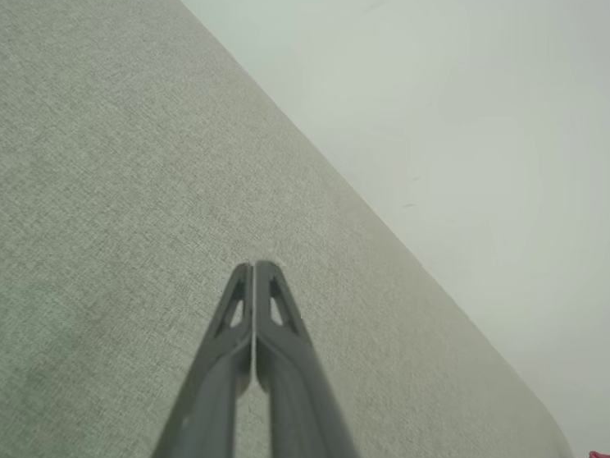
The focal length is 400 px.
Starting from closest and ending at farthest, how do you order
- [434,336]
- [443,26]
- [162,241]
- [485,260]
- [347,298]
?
1. [162,241]
2. [347,298]
3. [434,336]
4. [443,26]
5. [485,260]

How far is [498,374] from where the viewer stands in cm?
52.2

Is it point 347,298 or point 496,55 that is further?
point 496,55

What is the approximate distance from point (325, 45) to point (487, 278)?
1.591ft

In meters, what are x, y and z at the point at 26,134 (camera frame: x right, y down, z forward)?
(-0.127, -0.044, 0.169)

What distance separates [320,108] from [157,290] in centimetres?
49.7

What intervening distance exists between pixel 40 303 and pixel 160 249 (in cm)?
6.3

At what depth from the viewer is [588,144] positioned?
2.035ft

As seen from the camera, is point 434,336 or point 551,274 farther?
point 551,274

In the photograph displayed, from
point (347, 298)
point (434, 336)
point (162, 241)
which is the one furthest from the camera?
point (434, 336)

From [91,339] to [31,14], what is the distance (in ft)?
0.640

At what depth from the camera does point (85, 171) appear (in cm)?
18.2

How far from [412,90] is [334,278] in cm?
39.8

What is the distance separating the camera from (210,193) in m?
0.243

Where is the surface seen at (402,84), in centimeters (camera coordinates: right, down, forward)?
(13.4, -20.2, 59.8)

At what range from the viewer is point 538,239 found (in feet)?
2.311

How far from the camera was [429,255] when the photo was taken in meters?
0.736

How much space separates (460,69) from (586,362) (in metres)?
0.641

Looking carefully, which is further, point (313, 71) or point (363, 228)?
point (313, 71)

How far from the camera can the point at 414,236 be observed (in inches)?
28.28

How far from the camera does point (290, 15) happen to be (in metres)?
0.559

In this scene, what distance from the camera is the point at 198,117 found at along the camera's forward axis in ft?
0.927

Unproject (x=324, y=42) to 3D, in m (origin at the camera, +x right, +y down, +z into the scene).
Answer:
(0.024, -0.255, 0.575)
